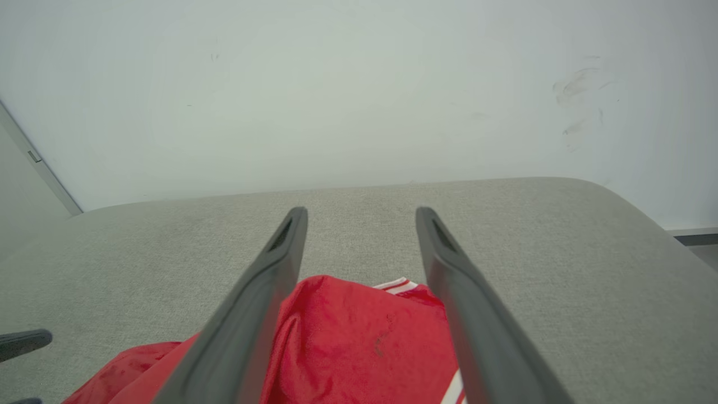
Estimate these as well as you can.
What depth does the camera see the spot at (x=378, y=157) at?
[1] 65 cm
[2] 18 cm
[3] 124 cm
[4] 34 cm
[1]
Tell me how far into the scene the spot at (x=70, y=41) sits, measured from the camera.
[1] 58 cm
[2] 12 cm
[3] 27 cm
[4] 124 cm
[1]
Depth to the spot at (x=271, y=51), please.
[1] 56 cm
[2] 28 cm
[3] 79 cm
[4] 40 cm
[1]
